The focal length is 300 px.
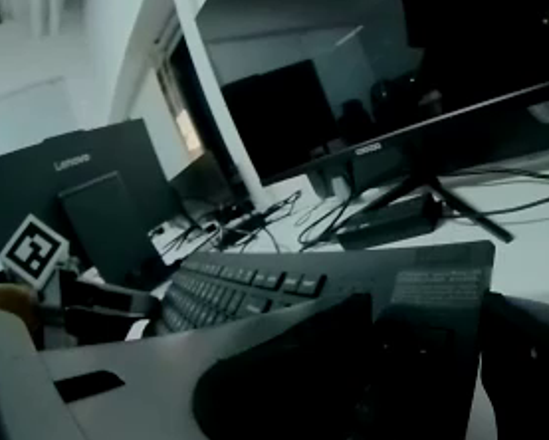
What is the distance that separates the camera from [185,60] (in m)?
1.658

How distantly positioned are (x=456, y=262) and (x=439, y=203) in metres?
0.265

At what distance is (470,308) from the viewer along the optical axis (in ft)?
0.285

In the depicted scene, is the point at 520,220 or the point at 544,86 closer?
the point at 544,86

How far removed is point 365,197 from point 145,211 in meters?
0.712

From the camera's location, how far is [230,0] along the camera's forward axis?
1.458ft

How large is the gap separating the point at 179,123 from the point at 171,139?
0.204 metres

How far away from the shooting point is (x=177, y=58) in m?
1.699

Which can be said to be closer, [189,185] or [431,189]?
[431,189]

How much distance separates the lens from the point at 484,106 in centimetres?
21.2

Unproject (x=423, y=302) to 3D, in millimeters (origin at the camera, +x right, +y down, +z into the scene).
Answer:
(50, 32, 100)

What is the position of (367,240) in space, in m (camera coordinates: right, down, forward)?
(0.111, 0.028, 0.366)

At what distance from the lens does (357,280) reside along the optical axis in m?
0.124

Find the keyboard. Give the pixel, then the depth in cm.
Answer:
(411,333), 9.9 cm

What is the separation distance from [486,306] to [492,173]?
33.4 centimetres

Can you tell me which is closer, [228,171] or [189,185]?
[228,171]

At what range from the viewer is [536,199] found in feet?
0.730

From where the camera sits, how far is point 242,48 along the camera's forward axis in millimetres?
473
